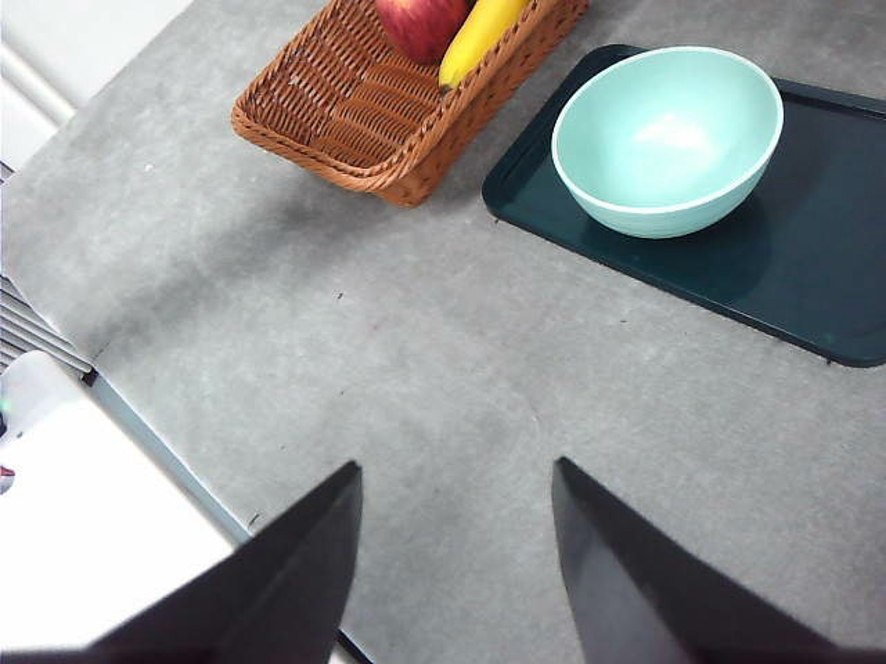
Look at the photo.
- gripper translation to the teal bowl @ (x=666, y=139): Right 134 millimetres, up 42 millimetres, forward 309 millimetres.
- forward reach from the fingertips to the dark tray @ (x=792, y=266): 223 millimetres.
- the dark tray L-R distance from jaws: Right 182 millimetres.
